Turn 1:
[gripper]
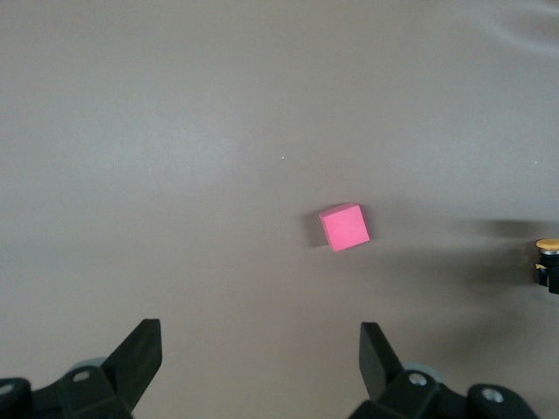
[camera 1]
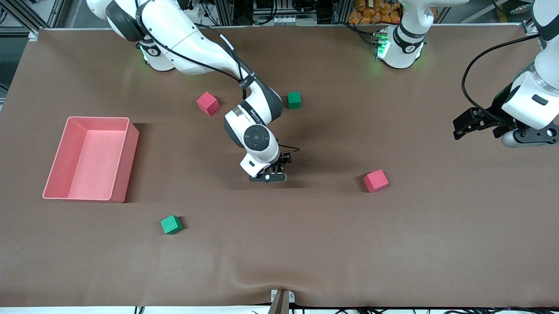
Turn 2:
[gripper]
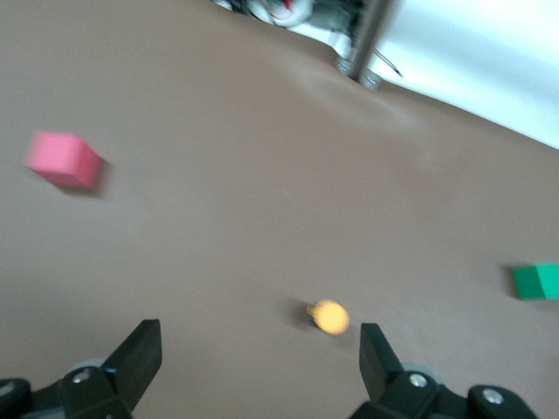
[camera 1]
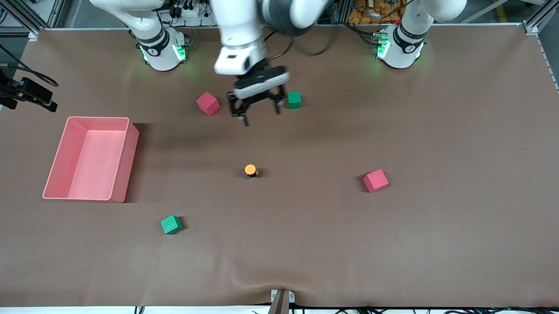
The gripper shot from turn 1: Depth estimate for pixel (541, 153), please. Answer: about 576 mm
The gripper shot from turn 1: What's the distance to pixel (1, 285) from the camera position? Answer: about 604 mm
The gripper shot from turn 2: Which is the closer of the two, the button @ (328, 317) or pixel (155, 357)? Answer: pixel (155, 357)
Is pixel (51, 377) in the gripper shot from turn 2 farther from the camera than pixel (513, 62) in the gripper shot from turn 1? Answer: no
